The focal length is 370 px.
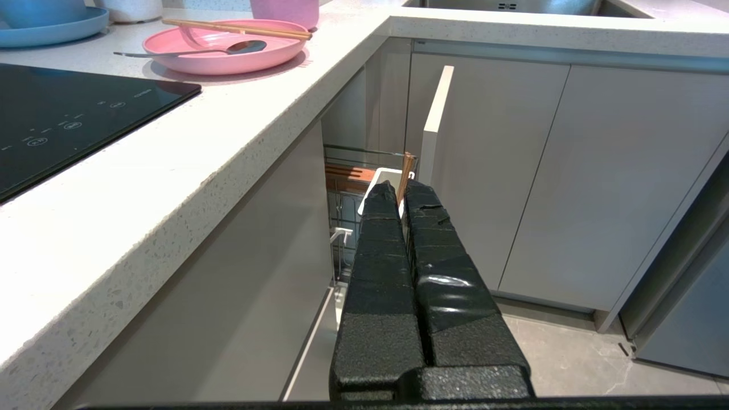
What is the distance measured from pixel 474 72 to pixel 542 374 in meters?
0.815

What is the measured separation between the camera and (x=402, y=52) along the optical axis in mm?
785

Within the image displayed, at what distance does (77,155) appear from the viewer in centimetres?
27.6

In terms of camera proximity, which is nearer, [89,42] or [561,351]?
[89,42]

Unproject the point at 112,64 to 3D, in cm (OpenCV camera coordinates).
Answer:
(-31.3, -18.2, 46.3)

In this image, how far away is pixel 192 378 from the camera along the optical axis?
305 mm

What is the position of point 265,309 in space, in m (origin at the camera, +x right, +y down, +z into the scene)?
(-0.111, 0.115, 0.426)

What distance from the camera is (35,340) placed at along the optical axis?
0.527ft

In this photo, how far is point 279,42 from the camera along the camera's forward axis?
0.504 metres

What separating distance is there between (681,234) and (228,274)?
1.035 meters

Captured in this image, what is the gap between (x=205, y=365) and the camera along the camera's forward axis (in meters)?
0.320

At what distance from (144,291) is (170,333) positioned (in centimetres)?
6.9

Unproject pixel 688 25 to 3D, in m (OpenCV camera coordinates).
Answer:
(0.615, -0.347, 0.691)

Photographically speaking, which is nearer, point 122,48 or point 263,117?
point 263,117

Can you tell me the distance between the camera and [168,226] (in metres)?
0.227

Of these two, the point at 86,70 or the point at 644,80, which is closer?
the point at 86,70

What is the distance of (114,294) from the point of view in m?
0.197

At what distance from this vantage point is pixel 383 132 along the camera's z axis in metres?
0.903

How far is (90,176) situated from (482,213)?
875 mm

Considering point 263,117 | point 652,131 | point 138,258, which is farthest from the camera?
point 652,131

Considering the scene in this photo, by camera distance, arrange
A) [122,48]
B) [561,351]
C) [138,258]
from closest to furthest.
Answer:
[138,258], [122,48], [561,351]

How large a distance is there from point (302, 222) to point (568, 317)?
3.276ft

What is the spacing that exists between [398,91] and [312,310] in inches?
20.29
